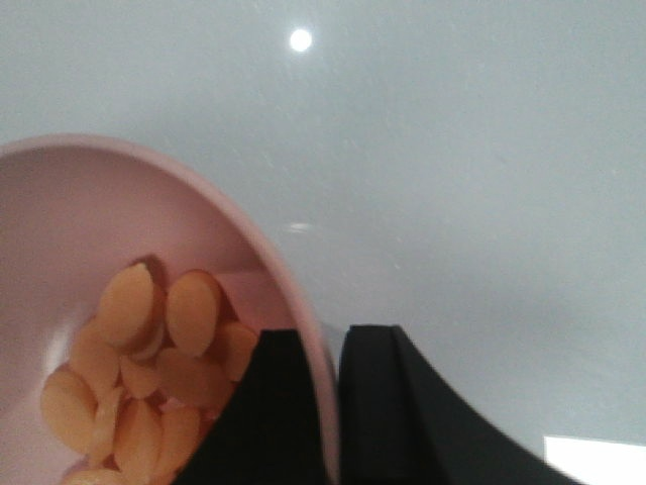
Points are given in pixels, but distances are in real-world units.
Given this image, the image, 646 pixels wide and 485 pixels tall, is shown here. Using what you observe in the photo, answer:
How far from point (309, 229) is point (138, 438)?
88mm

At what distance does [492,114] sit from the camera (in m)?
0.174

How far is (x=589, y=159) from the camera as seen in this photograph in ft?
0.540

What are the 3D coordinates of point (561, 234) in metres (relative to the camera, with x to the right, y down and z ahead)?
(0.079, 0.001, 0.164)

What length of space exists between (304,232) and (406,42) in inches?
3.12

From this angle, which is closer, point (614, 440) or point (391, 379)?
point (391, 379)

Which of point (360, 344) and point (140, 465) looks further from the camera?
point (140, 465)

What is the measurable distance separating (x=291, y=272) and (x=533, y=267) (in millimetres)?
83

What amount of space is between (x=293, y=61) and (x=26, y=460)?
0.159 metres

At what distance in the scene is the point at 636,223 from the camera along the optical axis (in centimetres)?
15.9

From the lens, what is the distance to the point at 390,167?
181 millimetres

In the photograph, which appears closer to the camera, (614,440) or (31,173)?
(31,173)

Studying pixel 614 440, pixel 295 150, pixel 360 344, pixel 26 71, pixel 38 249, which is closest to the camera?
pixel 360 344

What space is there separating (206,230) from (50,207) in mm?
38

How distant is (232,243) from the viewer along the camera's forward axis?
14.0 cm

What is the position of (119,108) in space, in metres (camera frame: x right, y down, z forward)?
(-0.085, -0.052, 0.213)

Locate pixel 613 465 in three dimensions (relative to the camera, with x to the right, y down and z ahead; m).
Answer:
(0.090, 0.072, 0.153)

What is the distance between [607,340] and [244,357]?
0.113 metres

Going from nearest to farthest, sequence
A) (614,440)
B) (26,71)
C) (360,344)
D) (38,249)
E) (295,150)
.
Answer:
(360,344)
(38,249)
(614,440)
(295,150)
(26,71)

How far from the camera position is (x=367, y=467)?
7.4 centimetres

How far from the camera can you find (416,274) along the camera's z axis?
175mm

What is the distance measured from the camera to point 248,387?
89 mm

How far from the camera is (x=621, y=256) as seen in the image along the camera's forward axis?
15.9cm
